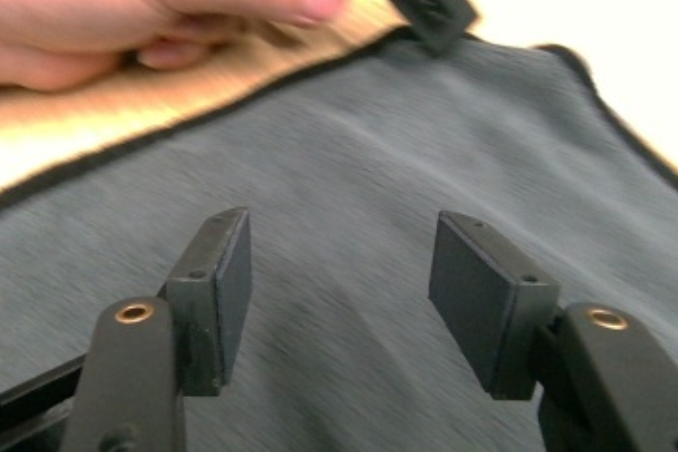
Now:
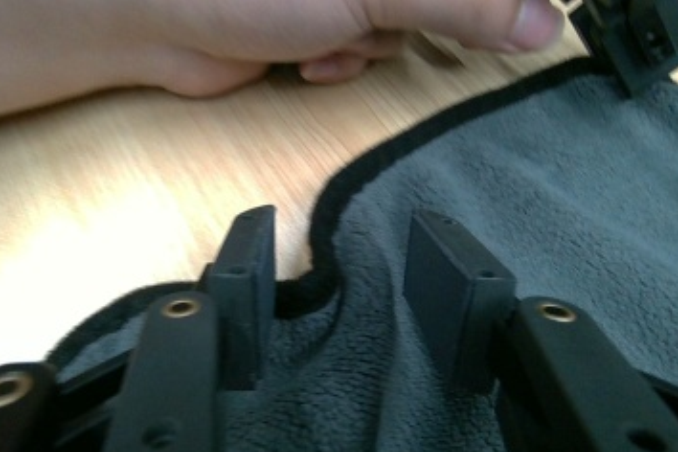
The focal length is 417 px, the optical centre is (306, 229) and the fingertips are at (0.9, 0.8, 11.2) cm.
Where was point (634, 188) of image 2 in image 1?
[441, 131]
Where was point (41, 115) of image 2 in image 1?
out of view
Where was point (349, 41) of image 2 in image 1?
[162, 27]
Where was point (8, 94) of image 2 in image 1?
out of view
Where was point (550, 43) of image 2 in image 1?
[340, 13]
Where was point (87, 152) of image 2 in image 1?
out of view
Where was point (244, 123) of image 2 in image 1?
[98, 110]
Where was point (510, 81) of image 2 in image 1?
[344, 52]
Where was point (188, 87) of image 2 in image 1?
[39, 82]
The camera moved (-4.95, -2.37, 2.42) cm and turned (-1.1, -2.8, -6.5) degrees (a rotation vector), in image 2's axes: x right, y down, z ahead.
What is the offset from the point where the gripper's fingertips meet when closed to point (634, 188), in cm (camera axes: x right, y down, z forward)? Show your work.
Same point in image 1: (441, 131)
Lens distortion: small
With the camera's turn undone = (441, 131) rotated by (1.1, 2.8, 6.5) degrees = (476, 138)
Disparity in x = 476 − 634 = -158 px
Pixels from centre = 476 − 306 = 170 px
Depth = (focal length × move right − pixels from centre × move ahead) ÷ disparity = (417 × (-4.95) − 170 × 2.42) ÷ (-158) = (-2064.15 − 411.4) ÷ (-158) = -2475.55 ÷ (-158) = 15.7 cm
Right of the camera = (x − centre x) × depth ÷ focal length = (634 − 306) × 15.7 ÷ 417 = 12.3 cm
Down from the camera = (y − centre y) × depth ÷ focal length = (188 − 229) × 15.7 ÷ 417 = -1.5 cm
From the fingertips = (right, down, depth) − fingertips = (12.3, -1.5, 15.7) − (0.9, 0.8, 11.2) = (11.4, -2.3, 4.5) cm
If I closed now, would that point be between the fingertips? no
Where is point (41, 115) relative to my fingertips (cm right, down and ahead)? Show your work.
Same point in image 1: out of view, so can't triangulate
Estimated depth ≈ 14.4 cm
Right of the camera ≈ -9.3 cm
Down from the camera ≈ -4.0 cm
From the fingertips = (right, down, depth) − fingertips = (-9.3, -4.0, 14.4) − (0.9, 0.8, 11.2) = (-10.2, -4.8, 3.2) cm
If I closed now, would that point be between the fingertips? no
